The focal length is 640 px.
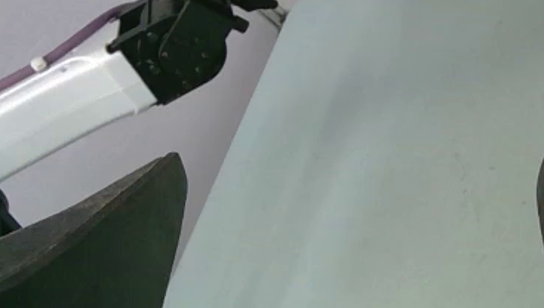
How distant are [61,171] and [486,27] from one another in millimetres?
660

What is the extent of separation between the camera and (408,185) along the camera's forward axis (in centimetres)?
72.2

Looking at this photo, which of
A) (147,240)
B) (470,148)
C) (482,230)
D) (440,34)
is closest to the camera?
(147,240)

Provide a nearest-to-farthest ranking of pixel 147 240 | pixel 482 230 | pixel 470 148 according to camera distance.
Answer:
pixel 147 240
pixel 482 230
pixel 470 148

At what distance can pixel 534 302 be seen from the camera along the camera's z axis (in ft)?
1.721

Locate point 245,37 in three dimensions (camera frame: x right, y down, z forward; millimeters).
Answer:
(-50, -230, 1266)

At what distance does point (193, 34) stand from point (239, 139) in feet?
2.197

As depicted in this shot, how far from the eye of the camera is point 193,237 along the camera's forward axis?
1.043 m

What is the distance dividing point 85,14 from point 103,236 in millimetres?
1028

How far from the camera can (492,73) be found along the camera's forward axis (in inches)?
27.87

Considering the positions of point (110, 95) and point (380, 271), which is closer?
point (110, 95)

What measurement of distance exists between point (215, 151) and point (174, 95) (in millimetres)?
720

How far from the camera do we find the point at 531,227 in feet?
1.850

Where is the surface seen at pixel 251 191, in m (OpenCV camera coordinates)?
(-0.027, 0.055, 0.979)

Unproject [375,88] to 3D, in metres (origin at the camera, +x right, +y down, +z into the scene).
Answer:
(0.145, -0.091, 0.873)

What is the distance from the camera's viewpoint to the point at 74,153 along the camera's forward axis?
1036 millimetres

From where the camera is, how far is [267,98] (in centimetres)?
110.8

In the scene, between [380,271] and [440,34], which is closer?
[380,271]

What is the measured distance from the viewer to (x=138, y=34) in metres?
0.444

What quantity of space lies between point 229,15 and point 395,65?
472mm

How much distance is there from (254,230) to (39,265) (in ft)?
2.727

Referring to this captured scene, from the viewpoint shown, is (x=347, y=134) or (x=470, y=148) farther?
(x=347, y=134)

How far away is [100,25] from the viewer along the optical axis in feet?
1.589
